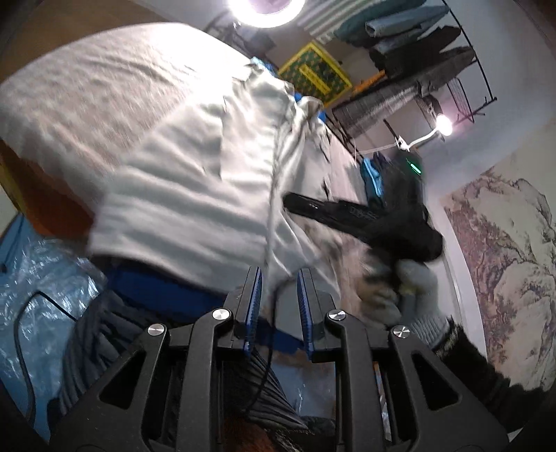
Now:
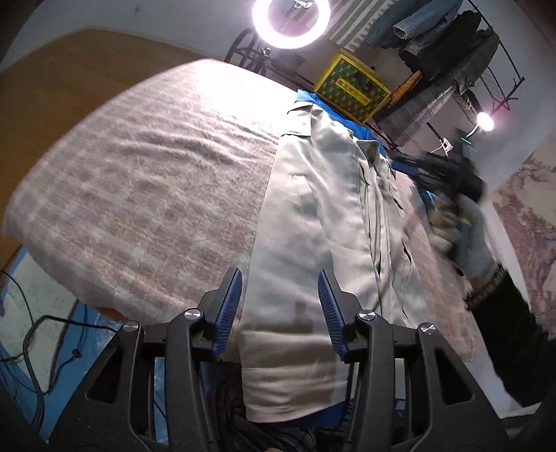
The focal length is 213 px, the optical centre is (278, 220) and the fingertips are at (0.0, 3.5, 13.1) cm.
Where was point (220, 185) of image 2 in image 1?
[151, 91]
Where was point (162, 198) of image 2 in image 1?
[104, 90]
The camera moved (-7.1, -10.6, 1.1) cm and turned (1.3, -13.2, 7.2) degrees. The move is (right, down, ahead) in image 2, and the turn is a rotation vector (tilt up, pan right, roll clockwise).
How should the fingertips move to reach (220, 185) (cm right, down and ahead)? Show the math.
In image 1: (151, 91)
Lens distortion: too large to triangulate
Estimated depth ≈ 23.3 cm
Right of the camera ≈ -6.7 cm
Down from the camera ≈ -4.0 cm
From the fingertips = (right, down, depth) - fingertips = (-6.7, -4.0, 23.3) - (0.0, 3.5, 13.1) = (-6.7, -7.5, 10.2) cm
If I closed now, would that point be between the fingertips? no
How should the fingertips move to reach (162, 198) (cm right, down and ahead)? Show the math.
In image 1: (104, 90)
Lens distortion: too large to triangulate
Estimated depth ≈ 19.1 cm
Right of the camera ≈ -11.8 cm
Down from the camera ≈ -2.2 cm
From the fingertips = (right, down, depth) - fingertips = (-11.8, -2.2, 19.1) - (0.0, 3.5, 13.1) = (-11.8, -5.7, 6.0) cm
If I closed now, would that point be between the fingertips? no
